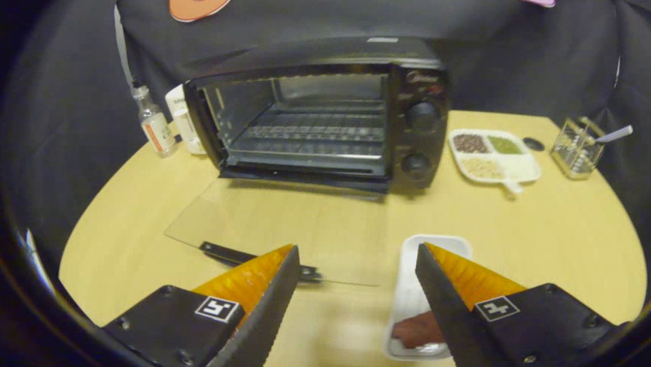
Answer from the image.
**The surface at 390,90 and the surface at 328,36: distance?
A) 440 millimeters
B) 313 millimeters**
A

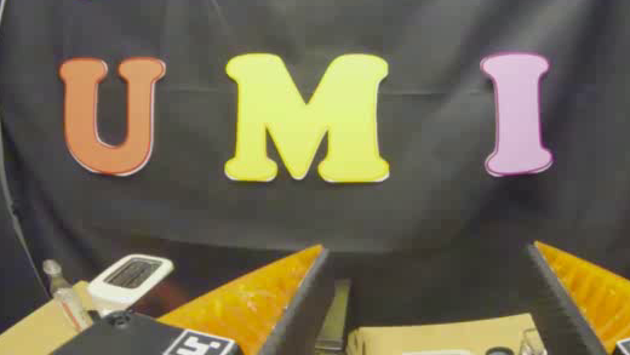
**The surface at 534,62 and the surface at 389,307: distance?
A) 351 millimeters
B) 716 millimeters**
B

